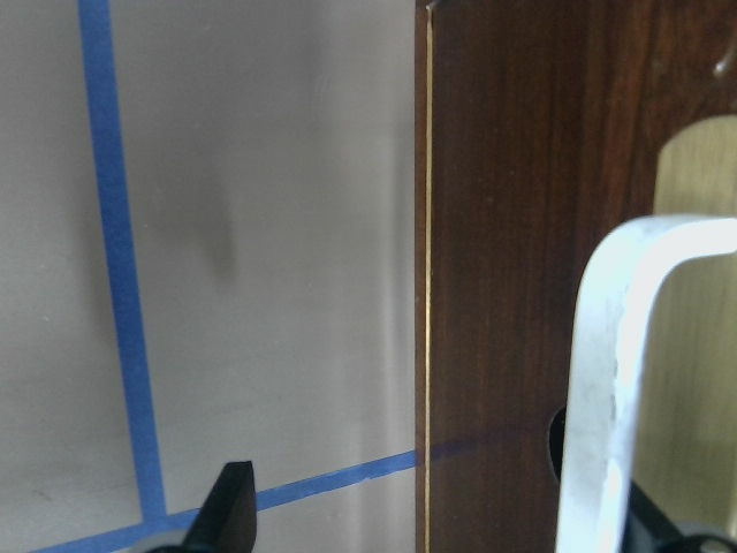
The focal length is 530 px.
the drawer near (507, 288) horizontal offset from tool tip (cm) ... 3.9 right
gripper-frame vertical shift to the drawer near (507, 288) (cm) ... 4.9 up
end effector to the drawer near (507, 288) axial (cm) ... 4.8
